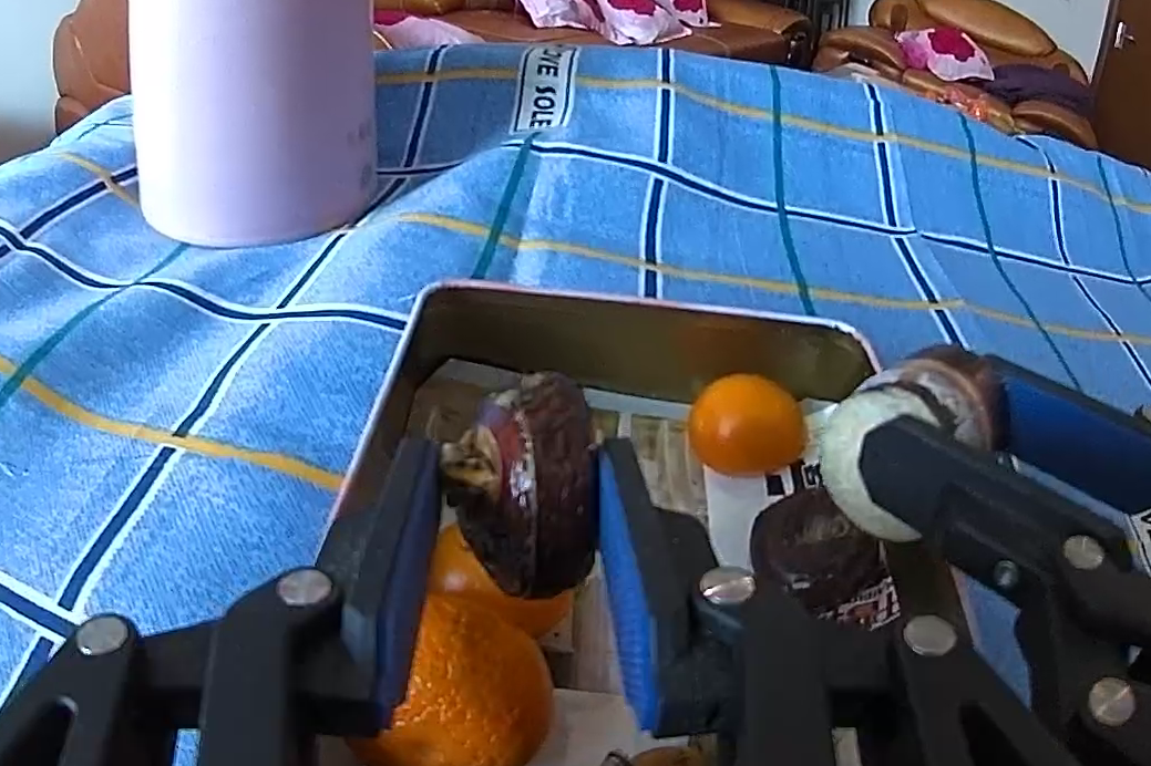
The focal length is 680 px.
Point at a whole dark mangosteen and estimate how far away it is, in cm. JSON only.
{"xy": [530, 489], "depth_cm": 10.8}
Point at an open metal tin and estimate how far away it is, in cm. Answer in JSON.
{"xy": [623, 323], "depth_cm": 22.1}
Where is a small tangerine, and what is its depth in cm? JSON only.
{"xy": [744, 423], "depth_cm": 19.7}
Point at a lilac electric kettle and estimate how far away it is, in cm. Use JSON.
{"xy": [253, 24], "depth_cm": 26.7}
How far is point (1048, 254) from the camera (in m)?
0.361
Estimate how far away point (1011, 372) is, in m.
0.112
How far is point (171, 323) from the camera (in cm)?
25.5
